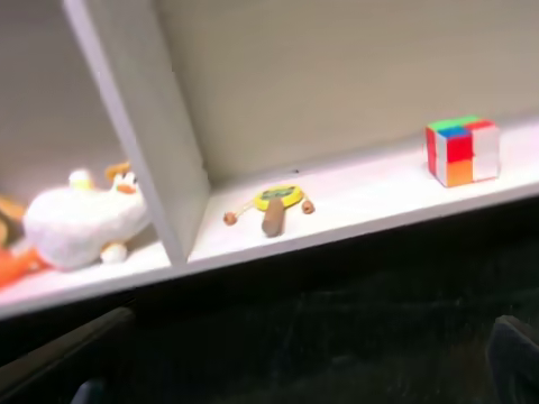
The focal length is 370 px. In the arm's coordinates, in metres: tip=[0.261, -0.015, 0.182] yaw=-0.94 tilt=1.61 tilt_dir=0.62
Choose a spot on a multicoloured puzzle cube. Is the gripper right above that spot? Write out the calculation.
Multicoloured puzzle cube: pixel (464, 150)
Going straight down, the gripper lands: below the image
Error right in the image ≈ 0.123 m
Error up in the image ≈ 0.250 m
Image right, in the arm's axes = (cos(yaw), sin(yaw)) = (cos(-0.94), sin(-0.94)) = (0.590, -0.808)
Image up, in the arm's axes = (-sin(yaw), cos(yaw)) = (0.808, 0.590)
Move = error right * image right + error up * image up = 0.123 * (0.590, -0.808) + 0.250 * (0.808, 0.590) = (0.275, 0.048) m
New position = tip + move = (0.261, -0.015) + (0.275, 0.048) = (0.536, 0.033) m
Length of the move = sqrt(0.275^2 + 0.048^2) = 0.279 m
Lined up (within 0.02 m)? 0.279 >= 0.02, so no
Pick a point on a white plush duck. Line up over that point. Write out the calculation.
White plush duck: pixel (80, 219)
Going straight down, the gripper lands: below the image
Error right in the image ≈ -0.213 m
Error up in the image ≈ 0.193 m
Image right, in the arm's axes = (cos(yaw), sin(yaw)) = (cos(-0.94), sin(-0.94)) = (0.590, -0.808)
Image up, in the arm's axes = (-sin(yaw), cos(yaw)) = (0.808, 0.590)
Move = error right * image right + error up * image up = -0.213 * (0.590, -0.808) + 0.193 * (0.808, 0.590) = (0.030, 0.286) m
New position = tip + move = (0.261, -0.015) + (0.030, 0.286) = (0.291, 0.271) m
Length of the move = sqrt(0.030^2 + 0.286^2) = 0.288 m
Lined up before the move (within 0.02 m)? 0.288 >= 0.02, so no
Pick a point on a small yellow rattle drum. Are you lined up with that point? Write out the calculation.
Small yellow rattle drum: pixel (274, 208)
Going straight down, the gripper lands: below the image
Error right in the image ≈ -0.060 m
Error up in the image ≈ 0.243 m
Image right, in the arm's axes = (cos(yaw), sin(yaw)) = (cos(-0.94), sin(-0.94)) = (0.590, -0.808)
Image up, in the arm's axes = (-sin(yaw), cos(yaw)) = (0.808, 0.590)
Move = error right * image right + error up * image up = -0.060 * (0.590, -0.808) + 0.243 * (0.808, 0.590) = (0.161, 0.192) m
New position = tip + move = (0.261, -0.015) + (0.161, 0.192) = (0.422, 0.177) m
Length of the move = sqrt(0.161^2 + 0.192^2) = 0.251 m
Lined up (within 0.02 m)? 0.251 >= 0.02, so no
